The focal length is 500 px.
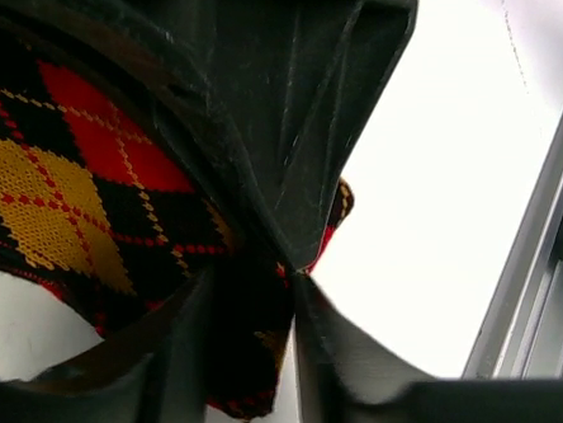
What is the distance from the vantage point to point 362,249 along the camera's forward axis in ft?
0.681

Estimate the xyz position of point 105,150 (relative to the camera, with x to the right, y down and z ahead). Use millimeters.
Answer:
(-53, -18, 149)

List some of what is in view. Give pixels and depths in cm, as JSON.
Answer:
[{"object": "aluminium rail", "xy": [561, 207], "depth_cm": 29.9}, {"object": "argyle sock", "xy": [33, 196], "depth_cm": 13.1}]

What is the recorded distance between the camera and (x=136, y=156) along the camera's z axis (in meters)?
0.153

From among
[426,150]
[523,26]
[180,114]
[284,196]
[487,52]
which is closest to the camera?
[180,114]

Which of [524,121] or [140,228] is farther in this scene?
[524,121]

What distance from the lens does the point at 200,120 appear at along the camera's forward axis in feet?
0.317

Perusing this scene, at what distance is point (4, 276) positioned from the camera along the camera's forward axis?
13.4 cm

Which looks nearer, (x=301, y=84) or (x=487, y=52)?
(x=301, y=84)

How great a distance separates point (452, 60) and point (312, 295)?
0.211 meters

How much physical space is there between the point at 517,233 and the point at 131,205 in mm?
215

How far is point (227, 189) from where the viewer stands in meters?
0.123

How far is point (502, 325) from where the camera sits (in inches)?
9.63

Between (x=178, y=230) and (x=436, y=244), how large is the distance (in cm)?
13.3

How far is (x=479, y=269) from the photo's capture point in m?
0.247

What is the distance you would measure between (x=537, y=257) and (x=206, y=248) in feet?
0.667

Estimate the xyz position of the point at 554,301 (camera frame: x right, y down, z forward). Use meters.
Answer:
(0.150, 0.050, 0.272)

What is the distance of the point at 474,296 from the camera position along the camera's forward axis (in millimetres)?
240
